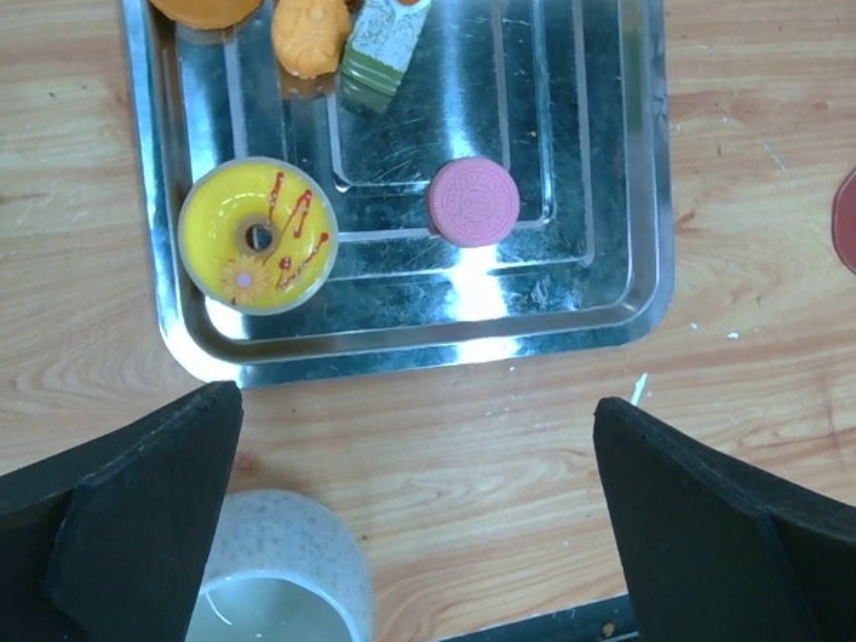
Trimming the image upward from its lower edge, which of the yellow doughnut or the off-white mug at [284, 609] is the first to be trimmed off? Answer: the off-white mug
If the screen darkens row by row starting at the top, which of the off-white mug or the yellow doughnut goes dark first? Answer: the yellow doughnut
